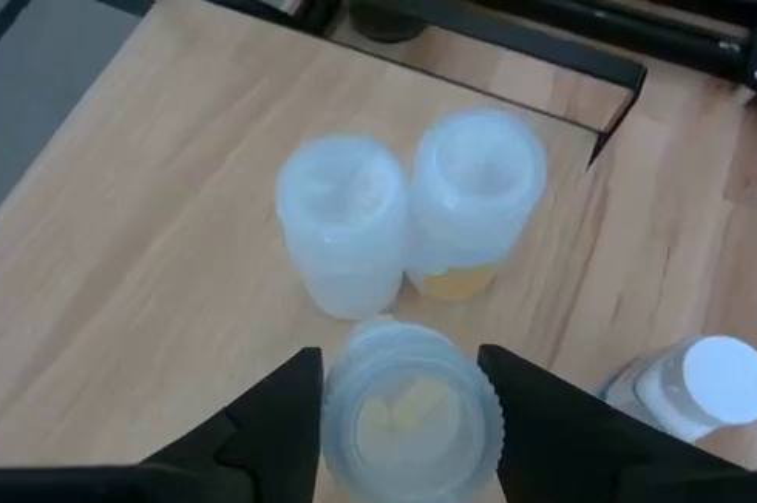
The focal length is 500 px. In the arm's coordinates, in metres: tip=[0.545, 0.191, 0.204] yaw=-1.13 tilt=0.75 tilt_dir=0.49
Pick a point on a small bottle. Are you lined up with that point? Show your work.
Small bottle: at (697, 388)
Going straight down, the gripper lands at: (399, 370)
Offset right in the picture ≈ 0.134 m
Offset up in the picture ≈ 0.016 m (measured in the arm's xy plane; from this camera angle, the point appears below the landing spot)
Picture right, in the arm's axes = (cos(yaw), sin(yaw)) = (cos(-1.13), sin(-1.13)) = (0.427, -0.904)
Picture up, in the arm's axes = (-sin(yaw), cos(yaw)) = (0.904, 0.427)
Move = offset right · picture right + offset up · picture up = 0.134 · (0.427, -0.904) + 0.016 · (0.904, 0.427) = (0.072, -0.114) m
New position = tip + move = (0.545, 0.191) + (0.072, -0.114) = (0.617, 0.077) m
Length of the move = √(0.072² + (-0.114)²) = 0.135 m
Lined up (within 0.02 m)? 0.135 ≥ 0.02, so no
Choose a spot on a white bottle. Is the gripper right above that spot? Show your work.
White bottle: at (340, 179)
Going straight down, the gripper lands at: (399, 370)
Offset right in the picture ≈ -0.013 m
Offset up in the picture ≈ 0.042 m
Picture right, in the arm's axes = (cos(yaw), sin(yaw)) = (cos(-1.13), sin(-1.13)) = (0.427, -0.904)
Picture up, in the arm's axes = (-sin(yaw), cos(yaw)) = (0.904, 0.427)
Move = offset right · picture right + offset up · picture up = -0.013 · (0.427, -0.904) + 0.042 · (0.904, 0.427) = (0.032, 0.030) m
New position = tip + move = (0.545, 0.191) + (0.032, 0.030) = (0.577, 0.221) m
Length of the move = √(0.032² + 0.030²) = 0.044 m
Lined up (within 0.02 m)? 0.044 ≥ 0.02, so no
